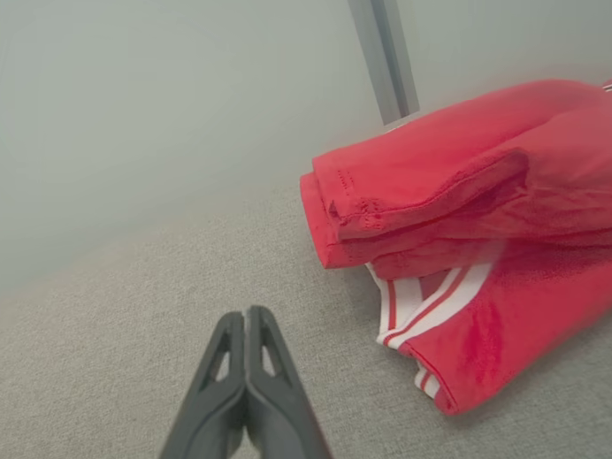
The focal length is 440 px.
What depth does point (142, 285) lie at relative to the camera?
0.393 metres

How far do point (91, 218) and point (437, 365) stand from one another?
31.70 inches

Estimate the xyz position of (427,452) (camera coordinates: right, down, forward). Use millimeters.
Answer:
(53, 98, 189)

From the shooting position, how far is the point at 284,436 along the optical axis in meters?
0.068

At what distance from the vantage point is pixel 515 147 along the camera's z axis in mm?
192

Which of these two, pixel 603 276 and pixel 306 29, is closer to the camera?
pixel 603 276

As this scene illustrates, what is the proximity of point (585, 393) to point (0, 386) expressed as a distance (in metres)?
0.426

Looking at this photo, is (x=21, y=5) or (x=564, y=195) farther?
(x=21, y=5)

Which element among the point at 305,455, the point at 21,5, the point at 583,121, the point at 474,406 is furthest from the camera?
the point at 21,5

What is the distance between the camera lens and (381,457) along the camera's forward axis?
192mm

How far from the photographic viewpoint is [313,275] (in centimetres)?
30.4

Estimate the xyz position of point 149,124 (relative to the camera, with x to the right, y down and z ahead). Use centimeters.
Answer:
(-27.7, -18.6, 76.4)

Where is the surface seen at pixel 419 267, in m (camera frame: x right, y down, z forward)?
(0.058, 0.021, 0.238)

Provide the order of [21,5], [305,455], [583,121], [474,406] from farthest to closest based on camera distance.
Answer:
[21,5]
[583,121]
[474,406]
[305,455]

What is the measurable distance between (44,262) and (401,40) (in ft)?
2.618

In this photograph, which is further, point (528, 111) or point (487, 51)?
point (487, 51)

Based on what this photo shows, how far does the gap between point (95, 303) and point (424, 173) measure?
12.90 inches

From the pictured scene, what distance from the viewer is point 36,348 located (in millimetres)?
372

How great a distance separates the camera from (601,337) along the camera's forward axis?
0.694 ft

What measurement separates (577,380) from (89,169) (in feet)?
2.640

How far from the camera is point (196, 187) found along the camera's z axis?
823 mm

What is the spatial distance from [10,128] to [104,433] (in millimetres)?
698

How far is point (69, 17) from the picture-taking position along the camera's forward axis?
0.674 m
